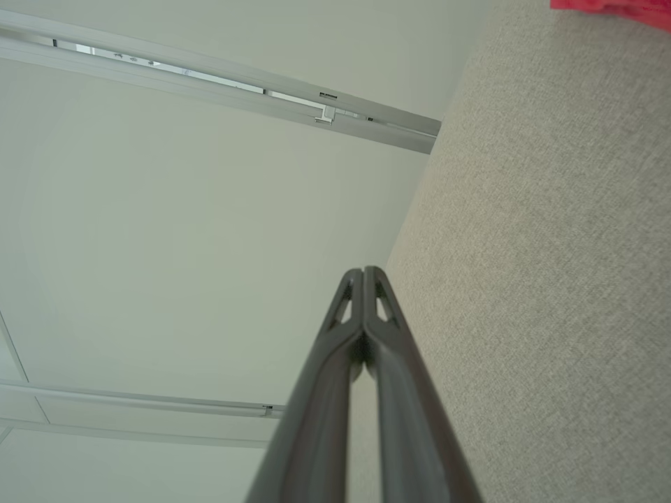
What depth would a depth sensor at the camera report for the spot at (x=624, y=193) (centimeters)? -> 14.4 cm.
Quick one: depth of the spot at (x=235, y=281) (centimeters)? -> 82.2 cm.
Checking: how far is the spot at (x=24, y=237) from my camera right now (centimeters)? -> 74.1 cm.
